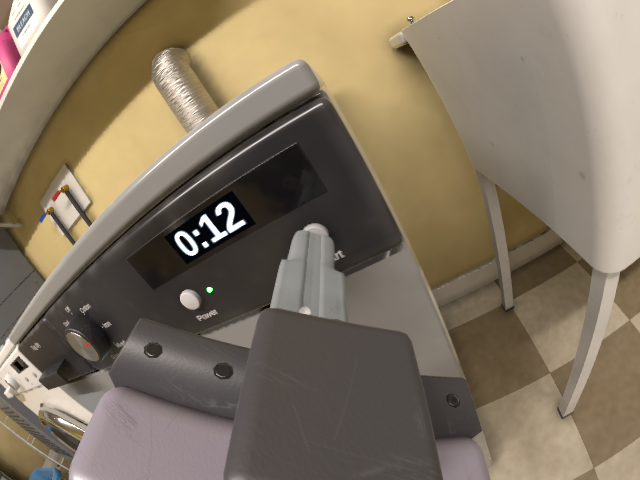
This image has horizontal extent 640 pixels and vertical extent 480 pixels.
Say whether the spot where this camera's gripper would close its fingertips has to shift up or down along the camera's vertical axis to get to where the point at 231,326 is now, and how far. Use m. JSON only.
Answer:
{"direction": "down", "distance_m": 0.060}

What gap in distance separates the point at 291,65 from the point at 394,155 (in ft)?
2.234

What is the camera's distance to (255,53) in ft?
2.075

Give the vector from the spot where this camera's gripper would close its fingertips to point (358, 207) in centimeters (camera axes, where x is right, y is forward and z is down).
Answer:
(2.7, 0.6, -2.6)

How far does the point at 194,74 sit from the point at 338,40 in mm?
358

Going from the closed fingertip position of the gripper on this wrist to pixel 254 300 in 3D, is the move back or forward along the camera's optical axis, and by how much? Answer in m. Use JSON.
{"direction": "forward", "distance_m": 0.042}

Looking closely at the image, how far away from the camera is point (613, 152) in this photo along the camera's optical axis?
0.535 feet

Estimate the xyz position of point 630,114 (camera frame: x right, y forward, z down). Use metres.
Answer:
(0.256, 0.135, -0.103)

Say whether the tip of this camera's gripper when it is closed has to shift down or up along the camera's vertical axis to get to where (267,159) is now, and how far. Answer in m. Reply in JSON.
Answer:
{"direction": "up", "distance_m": 0.050}

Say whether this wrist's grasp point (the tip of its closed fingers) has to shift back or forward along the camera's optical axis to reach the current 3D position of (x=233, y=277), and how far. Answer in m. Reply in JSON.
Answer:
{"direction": "forward", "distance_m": 0.033}

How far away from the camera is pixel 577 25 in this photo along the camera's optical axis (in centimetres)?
11.9

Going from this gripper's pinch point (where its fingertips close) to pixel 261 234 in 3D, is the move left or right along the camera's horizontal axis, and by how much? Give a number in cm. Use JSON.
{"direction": "left", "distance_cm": 2.9}

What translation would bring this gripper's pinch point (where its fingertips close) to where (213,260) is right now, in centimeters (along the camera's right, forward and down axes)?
(-6.3, 2.6, 0.5)

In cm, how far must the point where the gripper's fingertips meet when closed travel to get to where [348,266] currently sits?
3.6

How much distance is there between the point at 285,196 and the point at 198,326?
0.132 meters

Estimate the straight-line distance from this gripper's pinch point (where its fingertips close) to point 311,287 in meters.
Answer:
0.046

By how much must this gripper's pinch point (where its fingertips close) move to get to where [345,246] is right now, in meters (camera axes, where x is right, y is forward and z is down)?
(0.021, 0.019, -0.004)

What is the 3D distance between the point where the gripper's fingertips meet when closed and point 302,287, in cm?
4.8

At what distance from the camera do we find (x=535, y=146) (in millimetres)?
287

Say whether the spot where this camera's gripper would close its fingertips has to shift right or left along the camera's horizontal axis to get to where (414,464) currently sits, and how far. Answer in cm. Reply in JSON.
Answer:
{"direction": "right", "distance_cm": 1.9}
